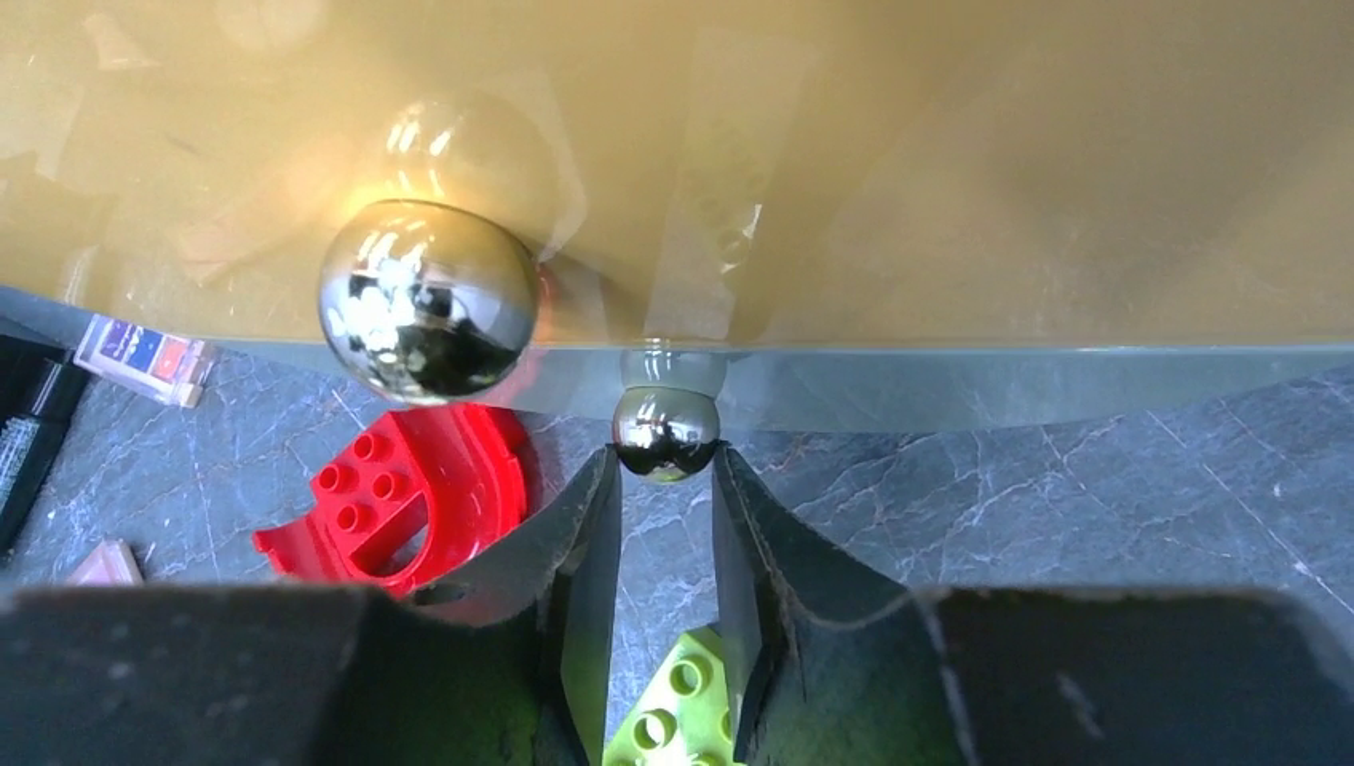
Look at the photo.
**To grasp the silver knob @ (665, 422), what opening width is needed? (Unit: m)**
0.020 meters

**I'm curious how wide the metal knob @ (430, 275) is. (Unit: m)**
0.022 meters

